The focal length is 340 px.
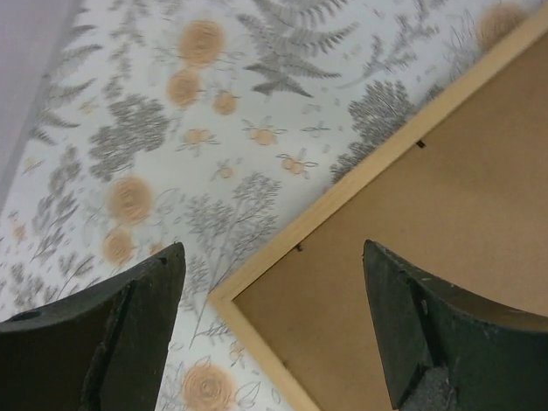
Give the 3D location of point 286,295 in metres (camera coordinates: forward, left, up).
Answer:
(0.269, -0.010, -0.070)

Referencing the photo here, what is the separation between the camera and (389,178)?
0.258 m

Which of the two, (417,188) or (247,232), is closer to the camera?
(417,188)

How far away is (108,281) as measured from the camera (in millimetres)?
100

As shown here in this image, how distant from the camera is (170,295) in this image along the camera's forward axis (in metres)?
0.128

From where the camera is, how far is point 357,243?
26.0 cm

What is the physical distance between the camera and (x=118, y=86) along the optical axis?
30.2cm

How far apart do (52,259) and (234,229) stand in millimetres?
170

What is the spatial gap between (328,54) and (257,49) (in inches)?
2.30

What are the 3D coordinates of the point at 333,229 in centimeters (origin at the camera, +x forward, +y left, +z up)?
(26.3, -4.6, -1.9)

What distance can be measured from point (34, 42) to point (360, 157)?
29.4 centimetres

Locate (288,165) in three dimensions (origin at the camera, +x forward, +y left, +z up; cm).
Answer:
(27.6, -1.2, 3.2)

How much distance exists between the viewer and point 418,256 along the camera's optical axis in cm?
25.3

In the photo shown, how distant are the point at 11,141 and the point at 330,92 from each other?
28.7cm

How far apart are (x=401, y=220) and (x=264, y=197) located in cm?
10.8

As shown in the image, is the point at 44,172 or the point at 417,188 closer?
the point at 417,188

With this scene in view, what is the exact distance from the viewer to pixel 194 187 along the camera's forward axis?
28.8 cm

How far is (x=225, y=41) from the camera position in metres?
0.287

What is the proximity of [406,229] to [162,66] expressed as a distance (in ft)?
0.798

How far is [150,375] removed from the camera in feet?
0.354

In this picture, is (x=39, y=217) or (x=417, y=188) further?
(x=39, y=217)
